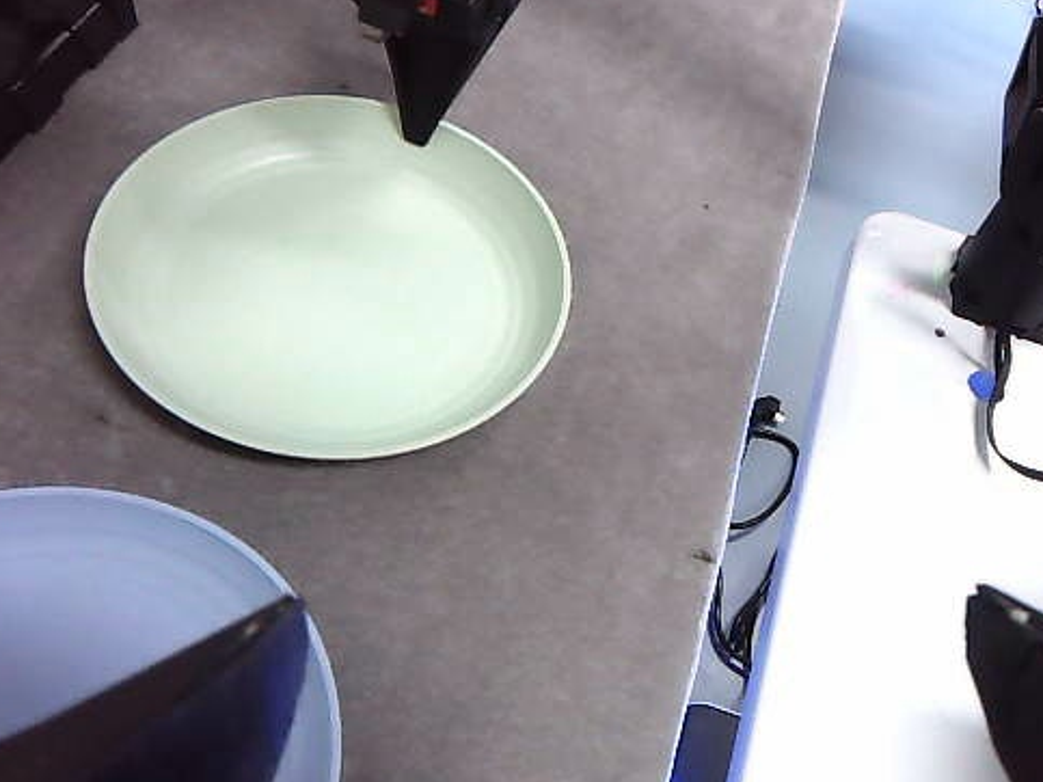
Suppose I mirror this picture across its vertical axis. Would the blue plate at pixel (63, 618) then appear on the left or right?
right
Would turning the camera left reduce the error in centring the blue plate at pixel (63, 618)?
yes
